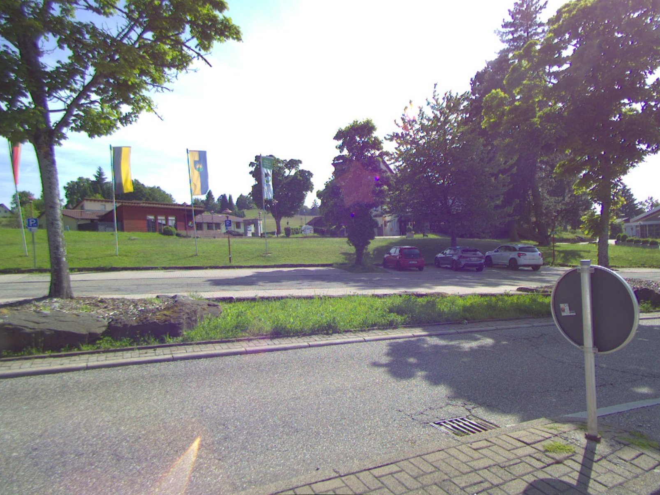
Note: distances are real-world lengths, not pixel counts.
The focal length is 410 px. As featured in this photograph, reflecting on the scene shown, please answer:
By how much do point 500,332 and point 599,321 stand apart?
4.88 meters

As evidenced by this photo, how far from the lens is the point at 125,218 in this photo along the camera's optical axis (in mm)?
64261

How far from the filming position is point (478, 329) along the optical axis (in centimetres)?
781

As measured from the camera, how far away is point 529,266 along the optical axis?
87.4ft

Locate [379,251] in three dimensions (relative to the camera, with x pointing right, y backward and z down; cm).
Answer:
(385, -3167, 27)

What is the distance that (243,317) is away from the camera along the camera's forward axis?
687cm

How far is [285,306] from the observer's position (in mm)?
8305

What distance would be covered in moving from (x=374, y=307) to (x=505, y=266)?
68.2 feet

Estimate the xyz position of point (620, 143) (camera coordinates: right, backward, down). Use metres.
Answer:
(7.87, -11.11, -2.70)

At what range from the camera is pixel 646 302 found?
10808mm

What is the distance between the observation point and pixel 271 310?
26.3 ft

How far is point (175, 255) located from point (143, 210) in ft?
150

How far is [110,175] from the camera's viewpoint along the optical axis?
86.3ft

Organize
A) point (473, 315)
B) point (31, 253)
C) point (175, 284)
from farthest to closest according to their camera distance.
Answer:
point (31, 253), point (175, 284), point (473, 315)

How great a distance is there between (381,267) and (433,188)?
1094 cm

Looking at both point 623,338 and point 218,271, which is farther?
point 218,271

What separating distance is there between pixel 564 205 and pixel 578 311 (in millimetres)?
38935

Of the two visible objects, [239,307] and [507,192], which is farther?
[507,192]

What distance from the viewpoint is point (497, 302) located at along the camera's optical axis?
966 centimetres

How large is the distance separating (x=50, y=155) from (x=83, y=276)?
44.9ft

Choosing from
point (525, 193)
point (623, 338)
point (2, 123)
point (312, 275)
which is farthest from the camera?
point (525, 193)

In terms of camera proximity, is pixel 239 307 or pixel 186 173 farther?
pixel 186 173

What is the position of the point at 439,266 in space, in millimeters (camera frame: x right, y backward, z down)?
(7120, -26417, 1170)
